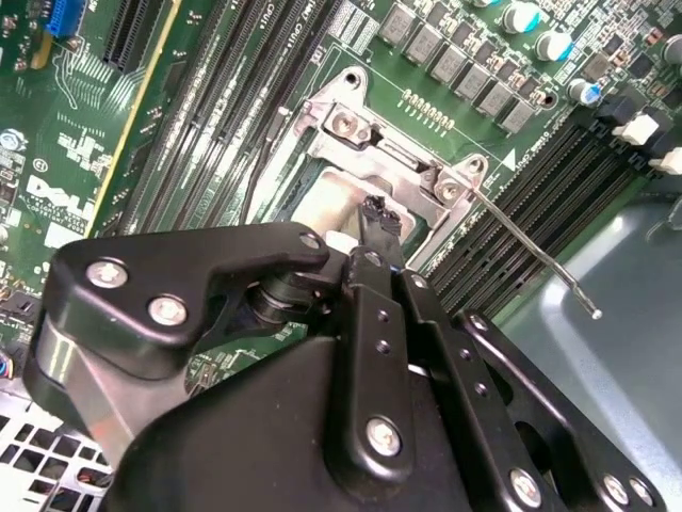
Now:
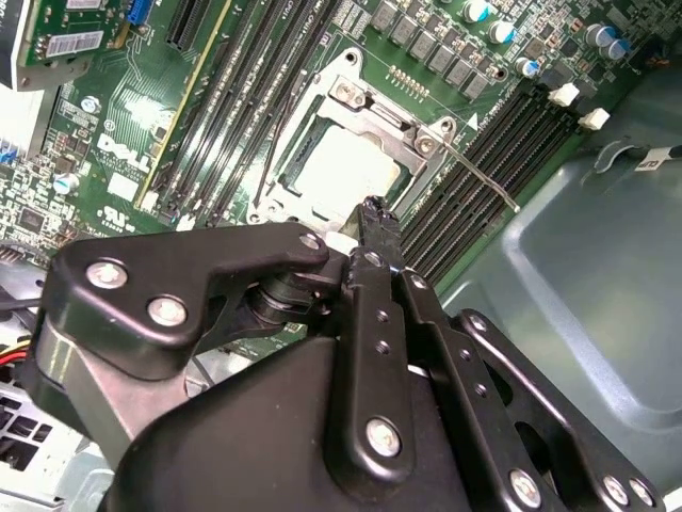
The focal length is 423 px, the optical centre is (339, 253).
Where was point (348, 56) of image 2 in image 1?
[349, 77]
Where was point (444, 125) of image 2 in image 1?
[473, 164]
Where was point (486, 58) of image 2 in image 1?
[530, 79]
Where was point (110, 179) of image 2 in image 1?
[47, 230]
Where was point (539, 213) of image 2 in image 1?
[588, 271]
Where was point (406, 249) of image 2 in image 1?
hidden
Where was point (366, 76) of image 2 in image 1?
[372, 103]
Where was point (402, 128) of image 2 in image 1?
[418, 169]
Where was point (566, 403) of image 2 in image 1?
on the gripper
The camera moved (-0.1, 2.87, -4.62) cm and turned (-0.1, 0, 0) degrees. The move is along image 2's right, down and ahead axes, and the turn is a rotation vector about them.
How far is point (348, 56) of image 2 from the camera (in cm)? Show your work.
Same point in image 1: (349, 77)
Lens distortion: small
Corrected for the turn = (349, 77) rotated by (0.1, 0, 0) degrees = (349, 76)
Shift in y = 76 - 56 = 20 px
Pixels from centre = 76 - 253 = -177 px
Depth = (focal length * move down - pixels from centre * move ahead) / shift = (423 * 2.87 - (-177) * (-4.62)) / 20 = (1214.01 - 817.74) / 20 = 396.27 / 20 = 19.8 cm
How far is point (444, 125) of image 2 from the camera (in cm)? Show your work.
Same point in image 1: (473, 164)
Lens distortion: small
Corrected for the turn = (473, 164) rotated by (0.1, 0, 0) degrees = (473, 163)
Shift in y = 163 - 125 = 38 px
Pixels from centre = 163 - 253 = -90 px
Depth = (focal length * move down - pixels from centre * move ahead) / shift = (423 * 2.87 - (-90) * (-4.62)) / 38 = (1214.01 - 415.8) / 38 = 798.21 / 38 = 21.0 cm
